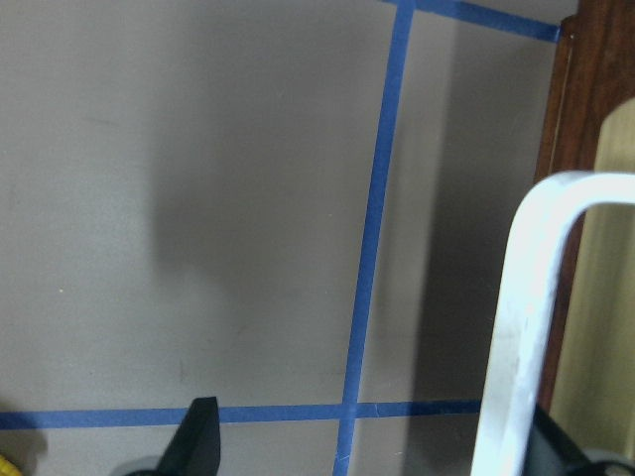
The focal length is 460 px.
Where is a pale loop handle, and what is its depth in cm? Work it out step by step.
Position in the image: (531, 297)
Edges: (475, 445), (590, 172)
Size in the image = √((590 − 475)² + (445 − 172)²) = 296 px
True size ≈ 9.3 cm
Depth = focal length × true size / size in the image = 460 × 9.3 / 296 = 14.5 cm
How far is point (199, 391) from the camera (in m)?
0.260
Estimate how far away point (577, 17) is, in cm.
26.1
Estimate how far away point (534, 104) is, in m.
0.279
